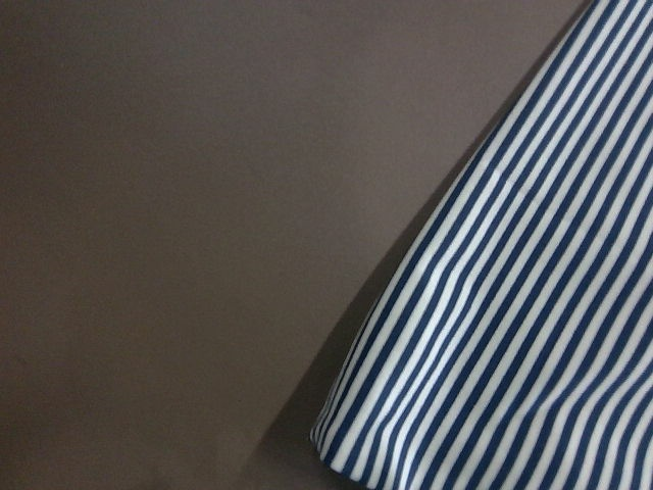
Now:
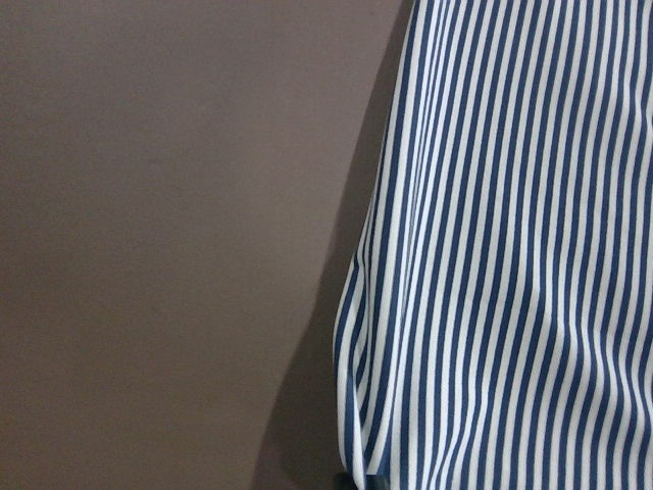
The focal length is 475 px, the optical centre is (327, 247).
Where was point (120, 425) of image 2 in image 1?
[174, 279]
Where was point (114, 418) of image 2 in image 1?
[170, 269]
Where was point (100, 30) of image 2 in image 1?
out of view
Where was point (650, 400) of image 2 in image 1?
out of view
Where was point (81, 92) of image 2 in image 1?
out of view
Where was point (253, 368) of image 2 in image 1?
[336, 269]
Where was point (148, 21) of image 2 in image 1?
out of view
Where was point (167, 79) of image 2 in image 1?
out of view
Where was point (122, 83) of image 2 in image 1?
out of view
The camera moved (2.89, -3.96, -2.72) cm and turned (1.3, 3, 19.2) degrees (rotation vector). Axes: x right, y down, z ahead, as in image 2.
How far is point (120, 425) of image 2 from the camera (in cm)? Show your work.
Same point in image 1: (174, 279)
Lens distortion: small
Without the rotation = (174, 279) rotated by (-1.3, -3, -19.2) degrees = (167, 344)
Shift in y = 344 - 425 = -81 px
Pixels from centre = 344 - 247 = 97 px
Depth = (focal length * move down - pixels from centre * move ahead) / shift = (475 * (-3.96) - 97 * (-2.72)) / (-81) = (-1881 - (-263.84)) / (-81) = -1617.16 / (-81) = 20.0 cm
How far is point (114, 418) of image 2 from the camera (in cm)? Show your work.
Same point in image 1: (170, 269)
Lens distortion: small
Without the rotation = (170, 269) rotated by (-1.3, -3, -19.2) degrees = (160, 336)
Shift in y = 336 - 418 = -82 px
Pixels from centre = 336 - 247 = 89 px
Depth = (focal length * move down - pixels from centre * move ahead) / shift = (475 * (-3.96) - 89 * (-2.72)) / (-82) = (-1881 - (-242.08)) / (-82) = -1638.92 / (-82) = 20.0 cm
